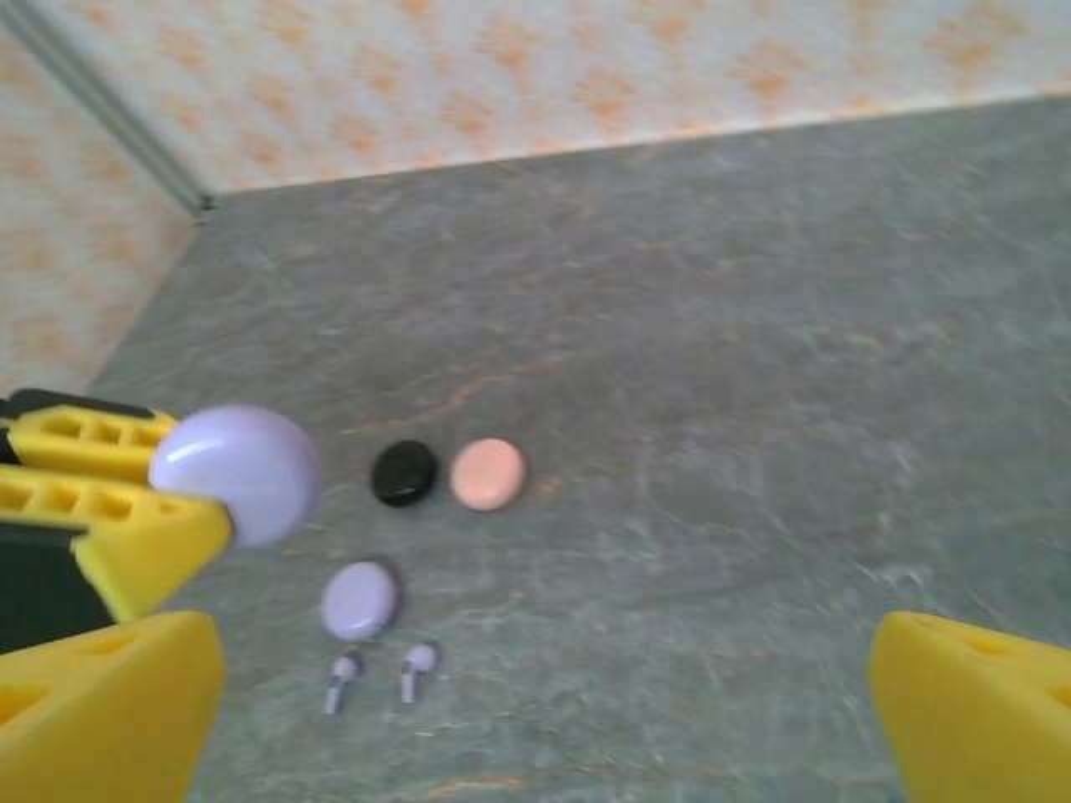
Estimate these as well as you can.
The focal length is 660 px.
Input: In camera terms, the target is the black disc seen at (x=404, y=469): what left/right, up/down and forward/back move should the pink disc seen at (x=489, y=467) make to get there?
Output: 60 mm to the left; 4 mm down; 22 mm forward
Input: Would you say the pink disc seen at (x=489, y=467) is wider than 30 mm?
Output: yes
